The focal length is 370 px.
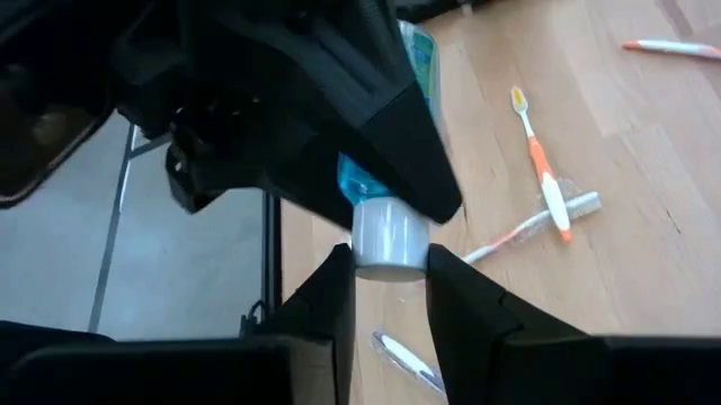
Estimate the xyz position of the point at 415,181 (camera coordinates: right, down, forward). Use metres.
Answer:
(0.016, -0.005, 0.103)

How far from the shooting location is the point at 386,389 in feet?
1.150

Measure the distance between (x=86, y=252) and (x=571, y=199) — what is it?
8.064 feet

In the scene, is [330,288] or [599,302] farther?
[599,302]

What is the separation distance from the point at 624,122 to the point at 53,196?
3115 millimetres

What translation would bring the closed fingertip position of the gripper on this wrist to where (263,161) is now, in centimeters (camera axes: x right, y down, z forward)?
(-4.5, -3.3, 2.3)

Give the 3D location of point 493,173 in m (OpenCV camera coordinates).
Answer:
(0.142, -0.028, 0.384)

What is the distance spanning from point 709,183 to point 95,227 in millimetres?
2563

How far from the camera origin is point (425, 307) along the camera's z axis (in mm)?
364

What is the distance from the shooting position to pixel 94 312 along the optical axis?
1837 mm

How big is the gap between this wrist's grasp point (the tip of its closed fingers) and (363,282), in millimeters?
300

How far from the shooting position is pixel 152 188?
2011mm

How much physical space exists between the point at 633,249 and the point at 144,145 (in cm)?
246.6

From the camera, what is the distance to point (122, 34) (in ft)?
0.345

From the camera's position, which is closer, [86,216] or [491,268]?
[491,268]

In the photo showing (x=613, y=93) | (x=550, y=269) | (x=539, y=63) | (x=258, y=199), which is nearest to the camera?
(x=550, y=269)

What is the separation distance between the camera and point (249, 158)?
0.132 meters

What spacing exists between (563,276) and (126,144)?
8.561 feet

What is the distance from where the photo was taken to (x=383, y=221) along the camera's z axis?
9.8 centimetres

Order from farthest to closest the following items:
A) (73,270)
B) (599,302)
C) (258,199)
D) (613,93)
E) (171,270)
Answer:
(73,270)
(171,270)
(258,199)
(613,93)
(599,302)

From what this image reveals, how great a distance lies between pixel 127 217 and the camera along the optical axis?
200.9 centimetres

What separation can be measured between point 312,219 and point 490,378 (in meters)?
0.405

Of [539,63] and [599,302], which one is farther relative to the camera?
[539,63]

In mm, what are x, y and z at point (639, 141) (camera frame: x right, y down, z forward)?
(261, -55, 337)

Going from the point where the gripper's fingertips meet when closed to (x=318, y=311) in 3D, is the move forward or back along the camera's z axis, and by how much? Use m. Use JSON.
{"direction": "back", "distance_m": 0.043}

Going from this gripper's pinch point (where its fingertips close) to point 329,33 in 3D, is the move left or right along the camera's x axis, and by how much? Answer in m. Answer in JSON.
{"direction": "left", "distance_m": 0.018}

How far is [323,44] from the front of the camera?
0.312 feet
